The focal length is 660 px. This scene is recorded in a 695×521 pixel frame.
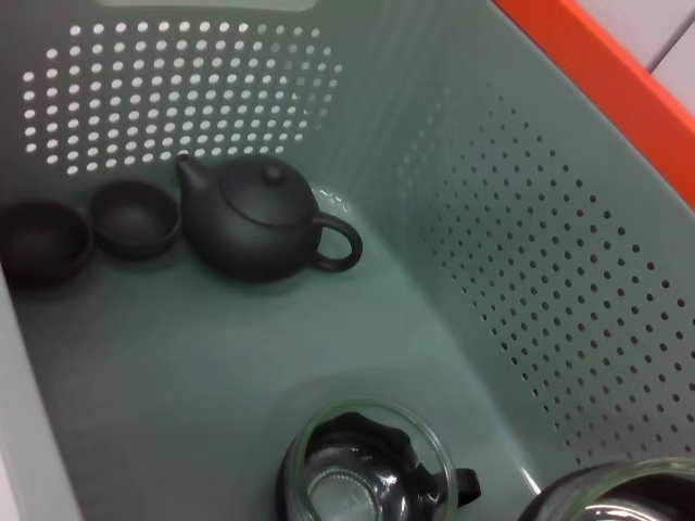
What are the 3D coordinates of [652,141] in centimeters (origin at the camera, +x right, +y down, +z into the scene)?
(13.4, -5.5, 29.8)

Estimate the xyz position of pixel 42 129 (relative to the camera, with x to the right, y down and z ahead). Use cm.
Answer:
(-15.5, -6.7, 33.0)

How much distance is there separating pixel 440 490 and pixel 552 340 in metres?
0.103

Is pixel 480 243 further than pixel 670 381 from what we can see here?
Yes

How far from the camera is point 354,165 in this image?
1.478 ft

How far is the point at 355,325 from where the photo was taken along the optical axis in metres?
0.415

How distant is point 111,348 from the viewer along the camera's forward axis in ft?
1.150

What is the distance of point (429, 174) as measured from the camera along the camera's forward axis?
0.412m

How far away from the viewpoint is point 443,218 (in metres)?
0.411

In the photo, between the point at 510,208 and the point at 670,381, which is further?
the point at 510,208

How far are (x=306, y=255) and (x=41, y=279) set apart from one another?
145 millimetres

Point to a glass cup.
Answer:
(369,467)

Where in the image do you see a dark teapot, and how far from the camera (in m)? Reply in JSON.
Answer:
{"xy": [256, 224], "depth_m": 0.369}

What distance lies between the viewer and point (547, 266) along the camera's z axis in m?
0.355

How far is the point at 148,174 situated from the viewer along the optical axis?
1.279ft

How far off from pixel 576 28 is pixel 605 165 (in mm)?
67

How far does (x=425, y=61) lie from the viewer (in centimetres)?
38.2

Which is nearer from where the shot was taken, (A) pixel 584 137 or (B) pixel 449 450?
(A) pixel 584 137

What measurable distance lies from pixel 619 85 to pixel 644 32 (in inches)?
1.38
